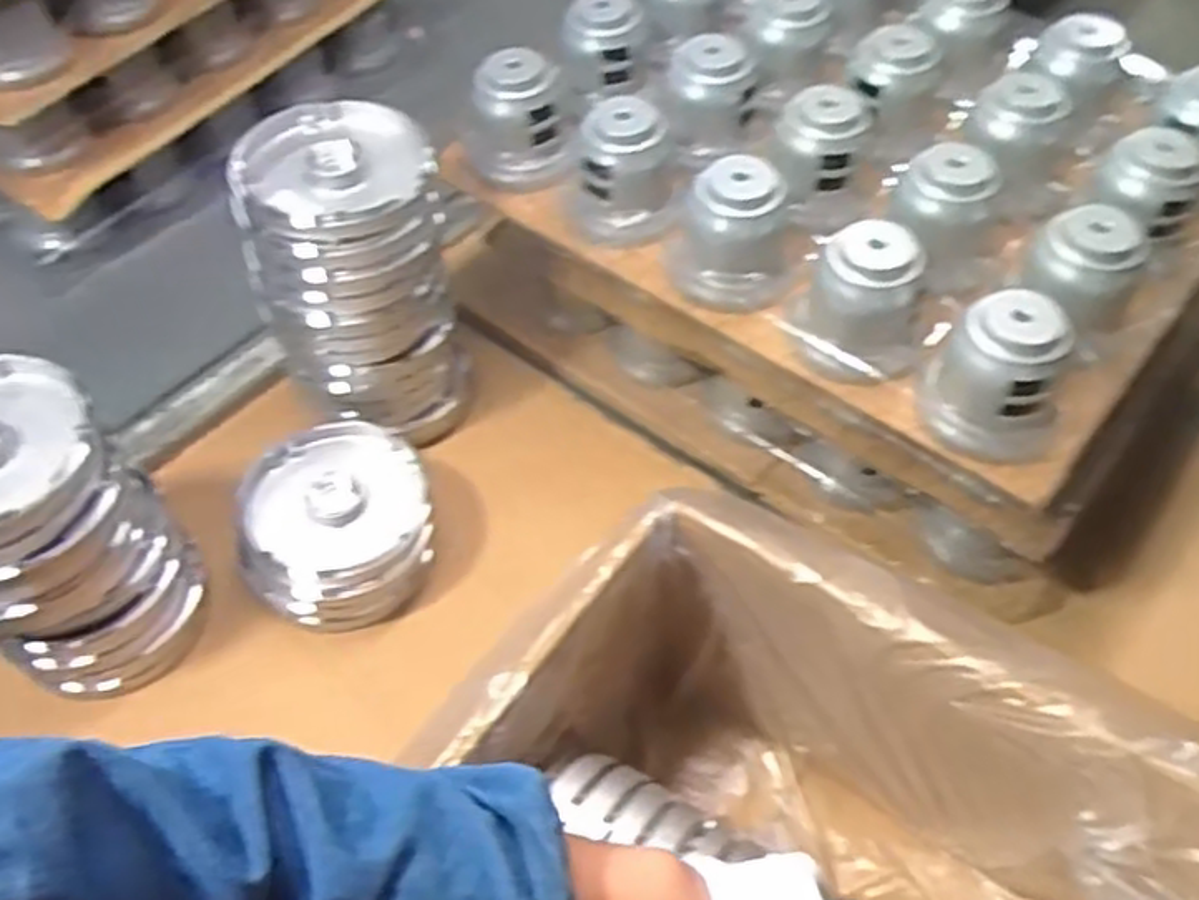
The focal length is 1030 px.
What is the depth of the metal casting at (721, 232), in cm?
74.0
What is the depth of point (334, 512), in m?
0.762
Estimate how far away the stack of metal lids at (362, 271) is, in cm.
82.4
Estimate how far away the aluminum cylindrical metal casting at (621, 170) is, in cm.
78.1
